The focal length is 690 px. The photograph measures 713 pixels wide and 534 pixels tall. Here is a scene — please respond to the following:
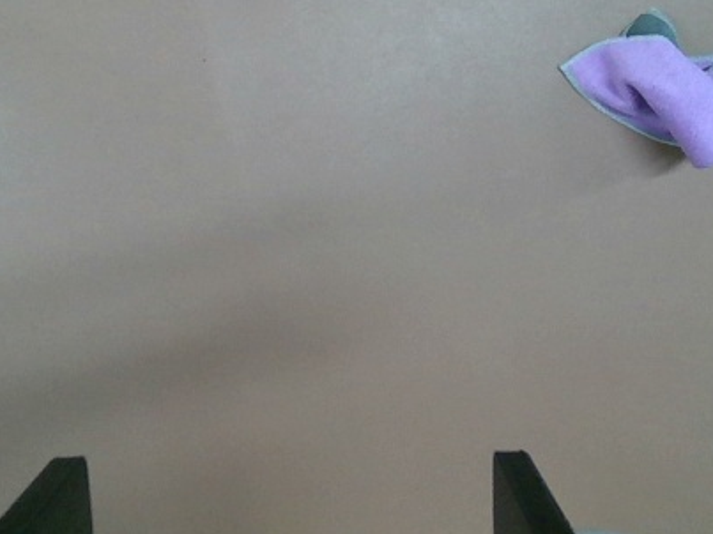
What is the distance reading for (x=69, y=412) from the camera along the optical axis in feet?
2.174

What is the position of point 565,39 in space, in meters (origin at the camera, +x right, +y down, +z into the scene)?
(0.188, -0.205, 0.605)

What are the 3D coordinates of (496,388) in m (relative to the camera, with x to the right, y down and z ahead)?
(0.133, 0.114, 0.665)

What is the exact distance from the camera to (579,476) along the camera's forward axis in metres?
0.684

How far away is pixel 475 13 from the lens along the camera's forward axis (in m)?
0.598

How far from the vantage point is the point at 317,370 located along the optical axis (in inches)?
25.92

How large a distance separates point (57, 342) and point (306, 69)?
0.348 meters

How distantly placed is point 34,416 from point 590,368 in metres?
0.535

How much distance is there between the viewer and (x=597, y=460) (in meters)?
0.681

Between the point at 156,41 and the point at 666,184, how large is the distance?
48.4 cm

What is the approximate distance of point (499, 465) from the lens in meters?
0.156

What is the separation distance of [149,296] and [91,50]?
0.231 meters

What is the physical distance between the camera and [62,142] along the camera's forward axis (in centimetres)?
61.4

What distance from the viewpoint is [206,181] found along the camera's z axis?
2.044 feet

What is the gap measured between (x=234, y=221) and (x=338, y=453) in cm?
24.5

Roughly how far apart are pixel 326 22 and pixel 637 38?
27.2cm

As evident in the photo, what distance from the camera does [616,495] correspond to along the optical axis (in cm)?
68.9

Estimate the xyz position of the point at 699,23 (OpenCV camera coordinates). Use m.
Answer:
(0.309, -0.219, 0.604)
